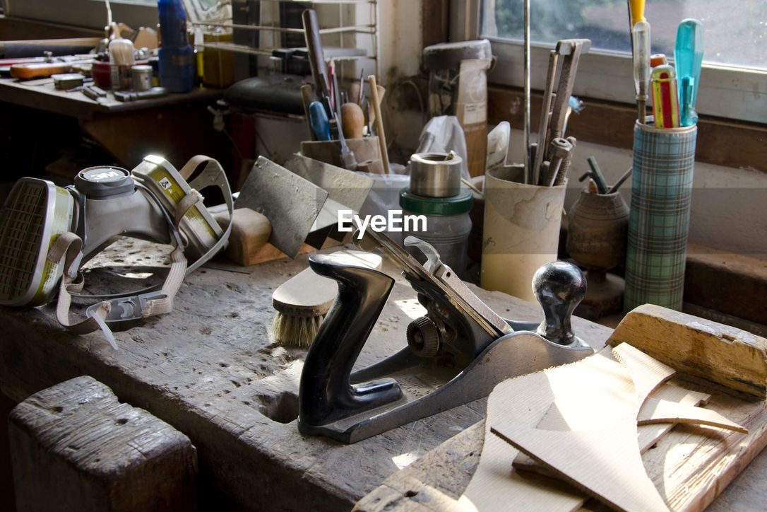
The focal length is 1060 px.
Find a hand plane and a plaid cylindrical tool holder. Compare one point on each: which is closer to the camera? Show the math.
Hand plane: at (431, 347), depth ~ 83.1 cm
Plaid cylindrical tool holder: at (658, 215), depth ~ 107.8 cm
Depths: 83.1 < 107.8
Answer: hand plane
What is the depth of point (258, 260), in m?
1.067
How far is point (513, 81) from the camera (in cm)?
134.7
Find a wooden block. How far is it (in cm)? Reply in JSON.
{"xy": [701, 347], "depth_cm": 80.9}
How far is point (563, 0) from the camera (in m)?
1.296
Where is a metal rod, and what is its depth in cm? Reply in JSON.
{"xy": [526, 71], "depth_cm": 107.1}
